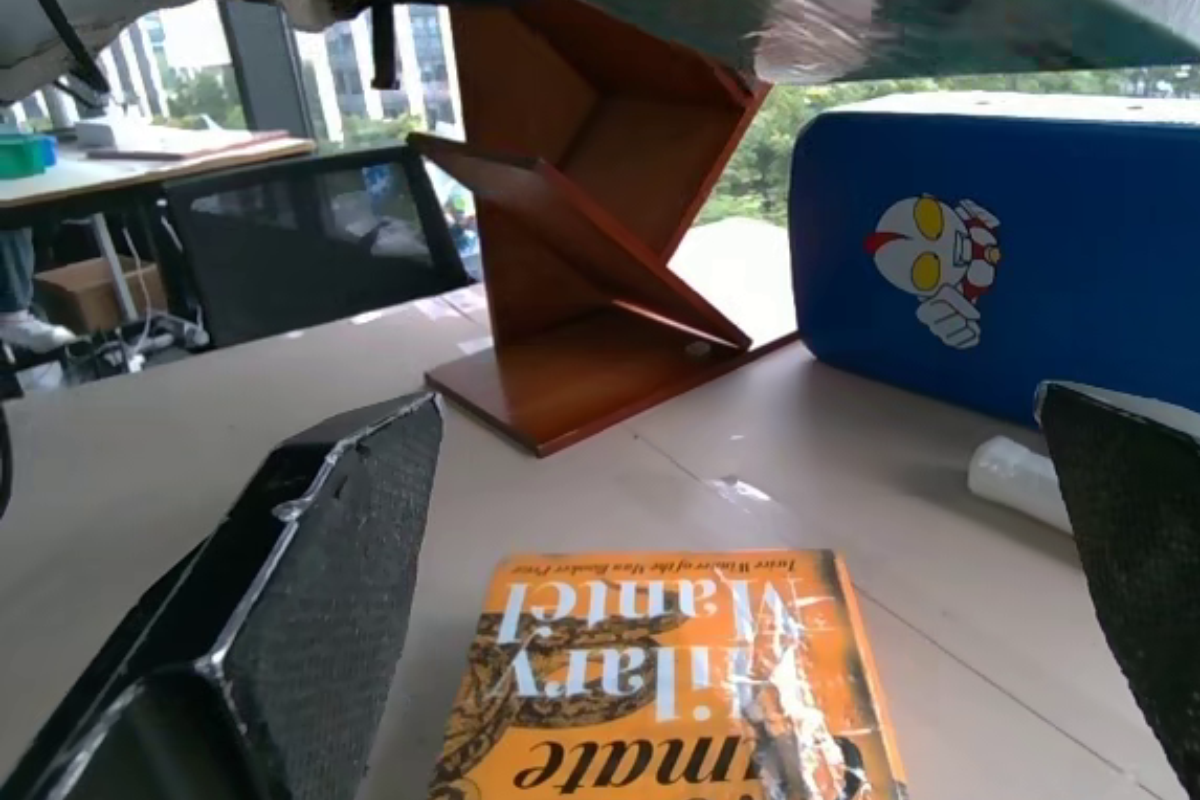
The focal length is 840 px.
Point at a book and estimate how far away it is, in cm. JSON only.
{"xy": [658, 690], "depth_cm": 31.2}
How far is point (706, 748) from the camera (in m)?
0.287
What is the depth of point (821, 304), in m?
0.572
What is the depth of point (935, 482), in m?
0.446
